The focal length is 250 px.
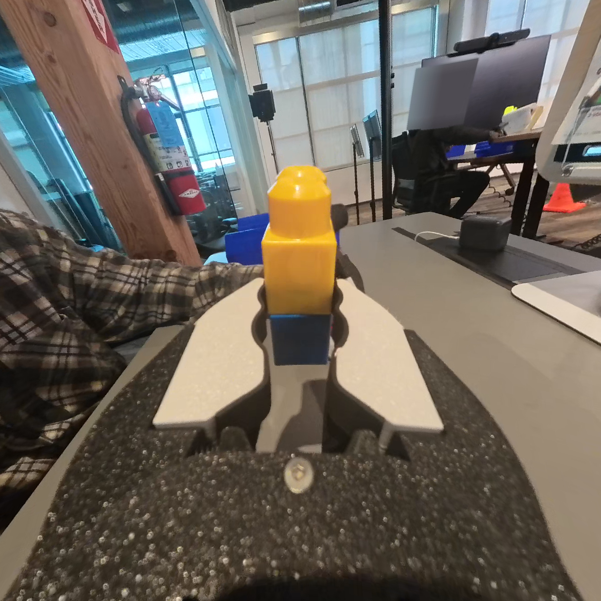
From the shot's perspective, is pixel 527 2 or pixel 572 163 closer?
pixel 572 163

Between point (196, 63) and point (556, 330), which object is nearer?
point (556, 330)

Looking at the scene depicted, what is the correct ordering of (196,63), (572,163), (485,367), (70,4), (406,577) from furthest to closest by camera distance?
1. (196,63)
2. (70,4)
3. (572,163)
4. (485,367)
5. (406,577)

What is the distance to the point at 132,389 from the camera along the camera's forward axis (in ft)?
0.227

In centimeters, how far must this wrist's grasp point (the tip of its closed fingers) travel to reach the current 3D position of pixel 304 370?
18.6

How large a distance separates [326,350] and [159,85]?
5.602 m

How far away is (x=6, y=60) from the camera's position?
2773 millimetres

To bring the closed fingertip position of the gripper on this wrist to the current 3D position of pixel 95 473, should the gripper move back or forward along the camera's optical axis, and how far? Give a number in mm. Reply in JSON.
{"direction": "back", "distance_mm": 91}

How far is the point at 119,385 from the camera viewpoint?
1.111ft

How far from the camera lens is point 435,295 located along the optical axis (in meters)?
0.396

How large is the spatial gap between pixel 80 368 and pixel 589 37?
73.9 cm

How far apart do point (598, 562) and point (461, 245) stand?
1.699 ft

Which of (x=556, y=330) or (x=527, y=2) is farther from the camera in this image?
(x=527, y=2)

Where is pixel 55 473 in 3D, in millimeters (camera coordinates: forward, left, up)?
(242, 235, -166)

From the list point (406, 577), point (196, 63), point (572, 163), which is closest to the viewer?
point (406, 577)

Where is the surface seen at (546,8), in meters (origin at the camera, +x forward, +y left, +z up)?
(4.031, -3.931, 4.662)

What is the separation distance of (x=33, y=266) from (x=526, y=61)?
5525 millimetres

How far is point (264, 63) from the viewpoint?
4190 mm

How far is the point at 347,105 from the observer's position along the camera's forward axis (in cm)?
453.1

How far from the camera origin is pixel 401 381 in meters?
0.073

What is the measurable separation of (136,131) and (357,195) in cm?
277.8

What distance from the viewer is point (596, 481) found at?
0.547 ft

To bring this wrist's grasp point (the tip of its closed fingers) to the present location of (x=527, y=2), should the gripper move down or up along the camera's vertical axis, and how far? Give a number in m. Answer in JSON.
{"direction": "up", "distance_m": 4.641}

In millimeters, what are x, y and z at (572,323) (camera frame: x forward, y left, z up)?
(288, -310, -26)

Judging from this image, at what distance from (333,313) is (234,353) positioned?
0.061 meters

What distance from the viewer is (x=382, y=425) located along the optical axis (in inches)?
2.47

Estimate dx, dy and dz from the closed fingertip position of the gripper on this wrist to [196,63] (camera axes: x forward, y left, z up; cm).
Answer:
(370.2, 158.3, 360.7)
